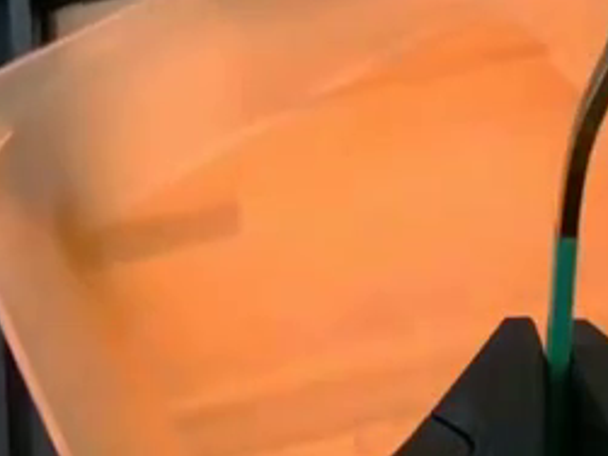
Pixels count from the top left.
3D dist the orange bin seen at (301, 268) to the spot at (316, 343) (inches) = 1.0
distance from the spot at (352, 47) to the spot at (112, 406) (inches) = 5.3
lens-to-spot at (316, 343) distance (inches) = 9.4
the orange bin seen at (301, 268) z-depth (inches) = 9.8
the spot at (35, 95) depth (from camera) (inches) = 9.1
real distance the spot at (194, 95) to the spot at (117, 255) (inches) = 2.2
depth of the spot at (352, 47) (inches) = 10.6
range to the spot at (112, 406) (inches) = 9.3
